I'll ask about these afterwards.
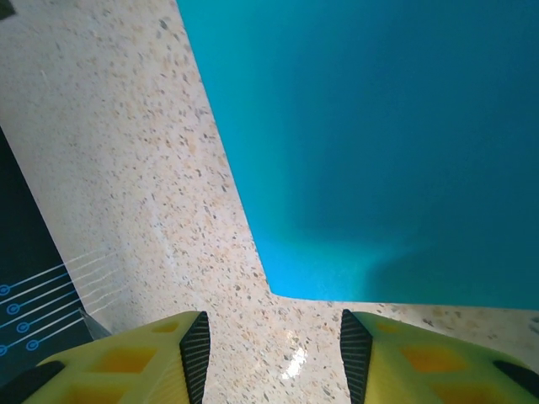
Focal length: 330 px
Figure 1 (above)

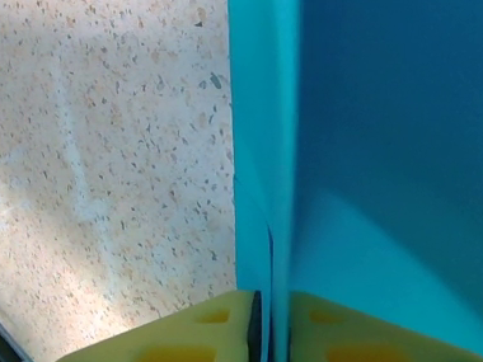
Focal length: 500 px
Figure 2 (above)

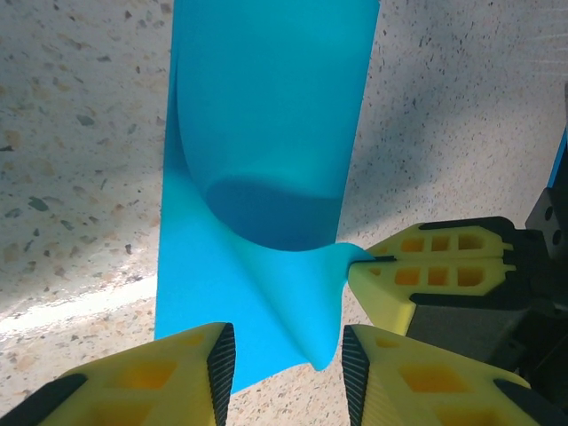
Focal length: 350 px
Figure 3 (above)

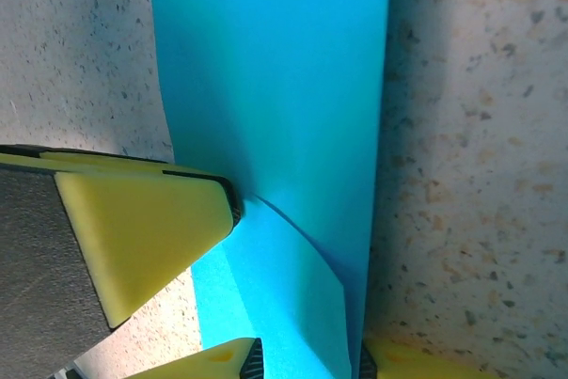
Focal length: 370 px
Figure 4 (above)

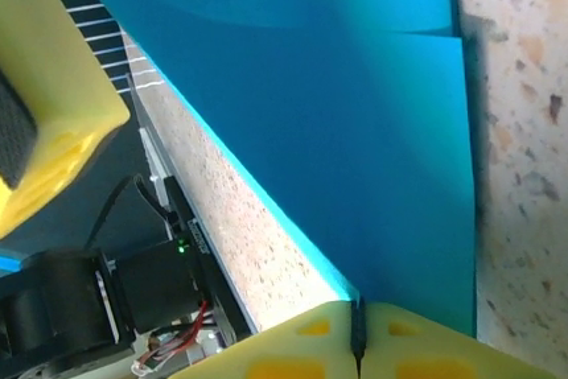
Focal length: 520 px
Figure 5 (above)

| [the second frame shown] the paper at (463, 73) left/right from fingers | Right by 34 millimetres |
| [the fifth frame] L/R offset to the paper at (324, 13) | Left by 6 millimetres |
